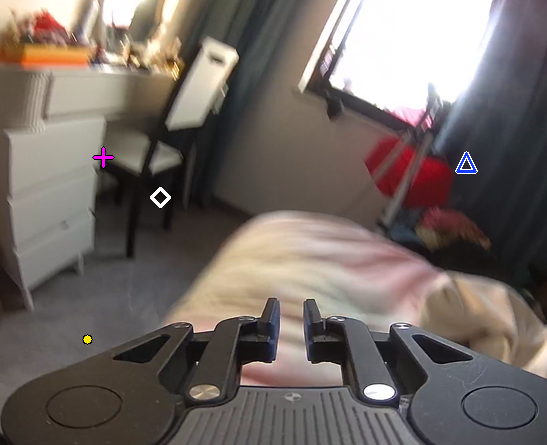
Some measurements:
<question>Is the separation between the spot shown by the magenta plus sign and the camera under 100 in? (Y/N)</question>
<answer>Y.</answer>
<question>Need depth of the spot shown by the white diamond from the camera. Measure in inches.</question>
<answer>The image puts the spot shown by the white diamond at a depth of 67.4 in.</answer>
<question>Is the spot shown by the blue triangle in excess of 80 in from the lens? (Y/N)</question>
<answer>N.</answer>
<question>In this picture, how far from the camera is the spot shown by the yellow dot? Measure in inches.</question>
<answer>In camera coordinates, the spot shown by the yellow dot has a depth of 31.5 in.</answer>
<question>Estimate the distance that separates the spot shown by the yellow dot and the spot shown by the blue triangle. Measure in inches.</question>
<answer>A straight line from the spot shown by the yellow dot to the spot shown by the blue triangle would be 73.4 in long.</answer>
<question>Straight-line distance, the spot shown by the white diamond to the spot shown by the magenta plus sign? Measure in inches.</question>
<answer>The spot shown by the magenta plus sign lies at a distance from the spot shown by the white diamond of about 26.8 in.</answer>
